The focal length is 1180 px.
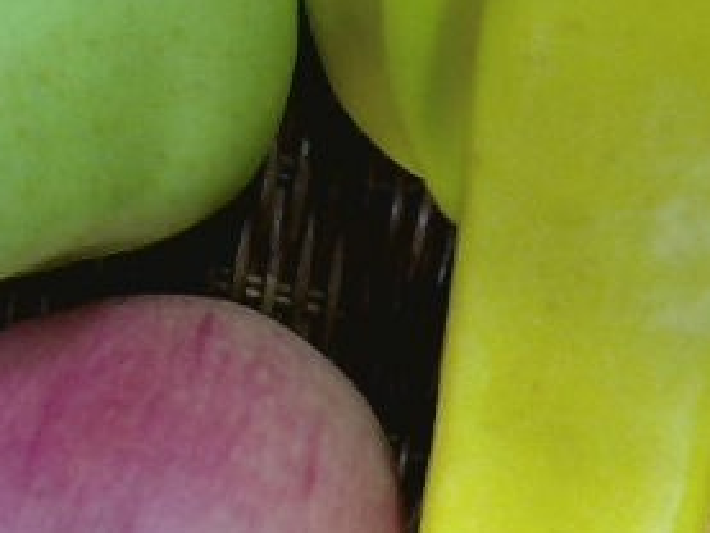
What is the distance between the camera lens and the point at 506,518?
0.452 ft

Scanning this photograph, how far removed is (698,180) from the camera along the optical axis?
118mm

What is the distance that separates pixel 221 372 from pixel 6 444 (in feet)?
0.095

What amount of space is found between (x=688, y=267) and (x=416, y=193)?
95 mm

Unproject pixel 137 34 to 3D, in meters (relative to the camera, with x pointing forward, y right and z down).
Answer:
(0.136, -0.025, -0.026)

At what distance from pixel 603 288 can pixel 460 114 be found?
3.0 cm

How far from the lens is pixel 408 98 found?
5.68 inches

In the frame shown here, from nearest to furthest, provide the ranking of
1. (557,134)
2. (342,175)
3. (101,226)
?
(557,134), (101,226), (342,175)

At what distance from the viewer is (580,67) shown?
11.7 cm

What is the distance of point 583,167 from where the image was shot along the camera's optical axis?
0.121 m

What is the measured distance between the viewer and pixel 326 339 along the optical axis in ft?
0.715

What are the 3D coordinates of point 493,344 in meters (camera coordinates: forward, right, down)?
(0.130, 0.015, 0.009)

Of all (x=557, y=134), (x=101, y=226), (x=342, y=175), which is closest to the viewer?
(x=557, y=134)

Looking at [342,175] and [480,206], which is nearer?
[480,206]

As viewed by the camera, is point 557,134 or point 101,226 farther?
point 101,226

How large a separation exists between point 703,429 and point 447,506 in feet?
0.104

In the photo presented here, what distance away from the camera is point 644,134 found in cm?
11.8

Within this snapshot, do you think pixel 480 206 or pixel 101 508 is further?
pixel 101 508

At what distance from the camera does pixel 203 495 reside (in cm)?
14.8

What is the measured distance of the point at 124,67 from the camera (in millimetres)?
135

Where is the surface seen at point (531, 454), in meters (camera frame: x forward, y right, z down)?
(0.134, 0.020, 0.022)

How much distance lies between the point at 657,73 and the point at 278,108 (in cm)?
6.5

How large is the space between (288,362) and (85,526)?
1.52 inches
